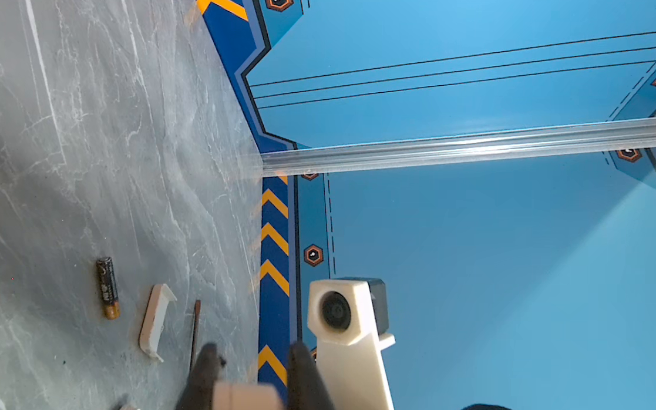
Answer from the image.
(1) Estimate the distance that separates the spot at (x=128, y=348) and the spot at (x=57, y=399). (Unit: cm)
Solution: roughly 8.4 cm
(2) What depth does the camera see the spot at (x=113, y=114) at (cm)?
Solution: It's 29.4 cm away.
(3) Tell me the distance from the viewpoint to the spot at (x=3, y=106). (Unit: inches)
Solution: The camera is 7.3 in from the spot at (x=3, y=106).
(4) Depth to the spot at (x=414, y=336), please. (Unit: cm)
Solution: Roughly 86.1 cm from the viewpoint.
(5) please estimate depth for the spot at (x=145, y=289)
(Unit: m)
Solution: The depth is 0.349 m.
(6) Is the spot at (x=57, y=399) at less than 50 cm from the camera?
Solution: yes
